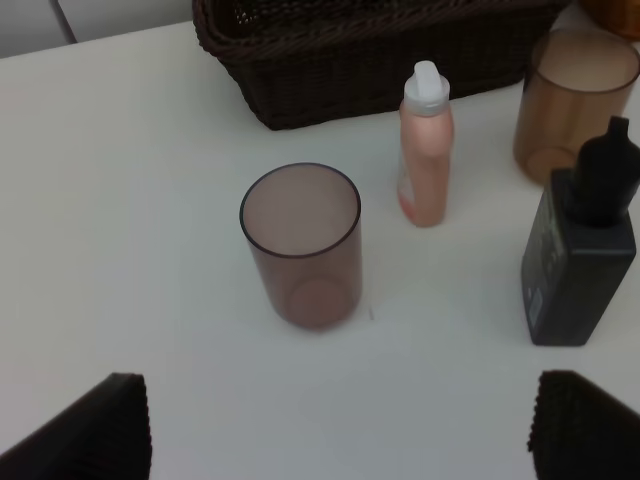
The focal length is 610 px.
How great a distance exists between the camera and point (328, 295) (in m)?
0.36

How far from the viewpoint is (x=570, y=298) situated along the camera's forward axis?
330 millimetres

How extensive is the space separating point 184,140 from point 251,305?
6.98 inches

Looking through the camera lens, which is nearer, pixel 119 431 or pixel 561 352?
pixel 119 431

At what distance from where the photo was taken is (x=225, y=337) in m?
0.41

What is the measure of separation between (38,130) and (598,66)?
452 millimetres

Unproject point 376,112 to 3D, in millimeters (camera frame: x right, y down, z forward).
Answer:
(48, -106, 515)

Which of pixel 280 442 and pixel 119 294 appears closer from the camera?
pixel 280 442

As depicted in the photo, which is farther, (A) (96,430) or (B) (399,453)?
(B) (399,453)

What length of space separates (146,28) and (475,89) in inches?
13.79

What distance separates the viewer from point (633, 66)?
383 millimetres

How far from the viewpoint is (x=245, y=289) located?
42.6cm

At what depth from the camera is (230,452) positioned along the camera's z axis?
0.36 meters

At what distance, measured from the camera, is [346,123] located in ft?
1.69

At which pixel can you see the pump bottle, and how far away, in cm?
(582, 255), 29.8 cm

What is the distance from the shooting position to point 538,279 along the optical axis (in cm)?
35.9

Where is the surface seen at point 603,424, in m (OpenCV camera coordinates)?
(0.042, 0.028, 0.092)

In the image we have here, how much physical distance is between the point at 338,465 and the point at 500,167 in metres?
0.26
